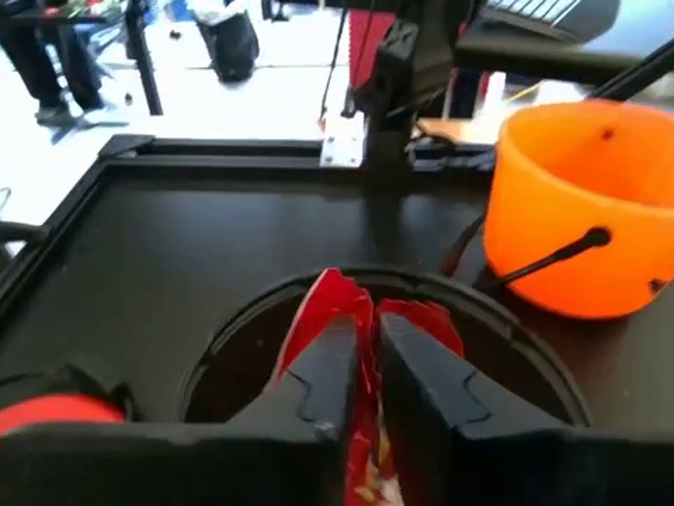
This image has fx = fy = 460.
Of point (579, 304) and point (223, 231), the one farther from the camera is point (223, 231).
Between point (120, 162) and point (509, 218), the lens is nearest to point (509, 218).
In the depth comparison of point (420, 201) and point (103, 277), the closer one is point (103, 277).
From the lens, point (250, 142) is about 60.8 centimetres away.
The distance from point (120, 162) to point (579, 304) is 53.6 centimetres.
